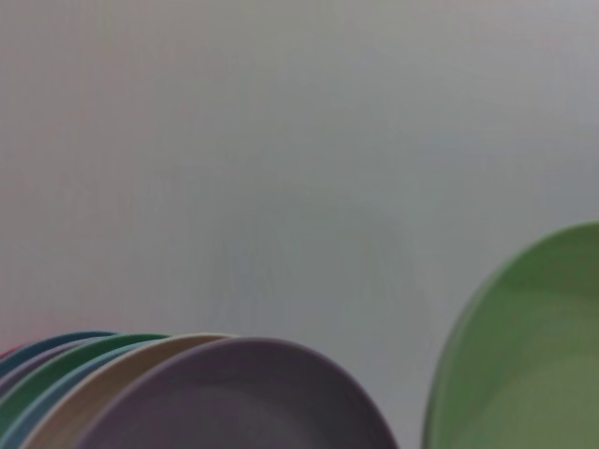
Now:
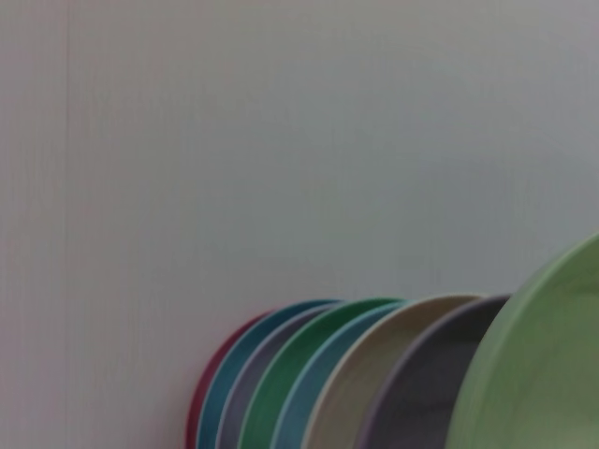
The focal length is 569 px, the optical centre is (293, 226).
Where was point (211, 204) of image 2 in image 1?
out of view
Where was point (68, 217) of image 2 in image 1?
out of view
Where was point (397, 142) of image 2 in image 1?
[201, 173]
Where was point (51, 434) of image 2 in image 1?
out of view
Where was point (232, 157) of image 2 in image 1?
[16, 166]
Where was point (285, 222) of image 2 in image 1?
[69, 243]
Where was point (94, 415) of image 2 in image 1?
out of view
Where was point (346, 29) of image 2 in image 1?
[162, 52]
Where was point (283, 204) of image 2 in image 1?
[68, 223]
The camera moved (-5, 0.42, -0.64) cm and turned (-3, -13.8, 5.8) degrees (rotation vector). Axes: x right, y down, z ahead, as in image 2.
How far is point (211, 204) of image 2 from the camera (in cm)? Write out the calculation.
Same point in image 1: out of view, so can't triangulate
Depth by eye ~ 43.5 cm
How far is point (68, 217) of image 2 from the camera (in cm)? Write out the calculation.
Same point in image 1: out of view, so can't triangulate
Depth by eye ~ 42.2 cm
